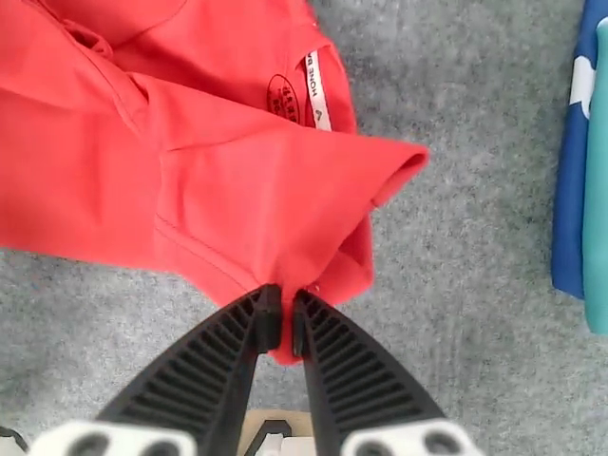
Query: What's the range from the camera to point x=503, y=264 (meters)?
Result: The depth is 0.242 meters.
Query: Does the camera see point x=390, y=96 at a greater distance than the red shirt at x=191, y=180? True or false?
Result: true
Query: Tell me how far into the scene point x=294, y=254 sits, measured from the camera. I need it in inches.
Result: 6.0 inches from the camera.
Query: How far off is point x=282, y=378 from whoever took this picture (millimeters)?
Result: The depth is 264 millimeters.
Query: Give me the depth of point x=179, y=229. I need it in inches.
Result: Point x=179, y=229 sits about 7.5 inches away.
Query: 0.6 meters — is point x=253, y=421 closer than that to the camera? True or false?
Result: true
